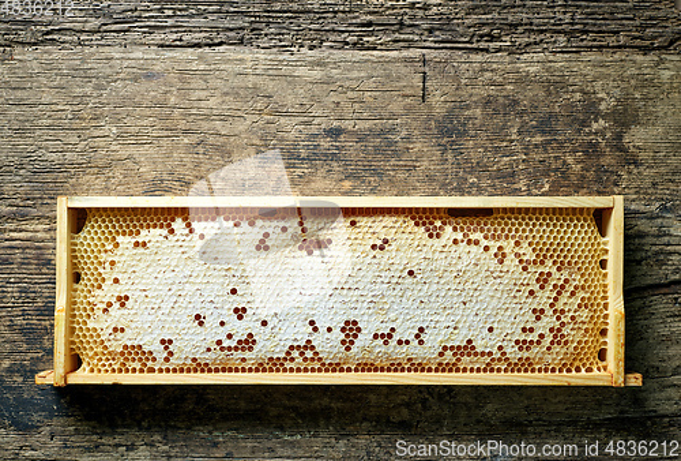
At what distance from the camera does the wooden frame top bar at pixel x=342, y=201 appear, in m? 0.374 meters
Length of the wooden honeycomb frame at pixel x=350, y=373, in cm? 45.0 centimeters
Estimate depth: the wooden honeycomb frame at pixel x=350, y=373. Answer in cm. 38.2 centimeters
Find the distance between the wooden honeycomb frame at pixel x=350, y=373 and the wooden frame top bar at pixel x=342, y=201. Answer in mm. 139 millimeters
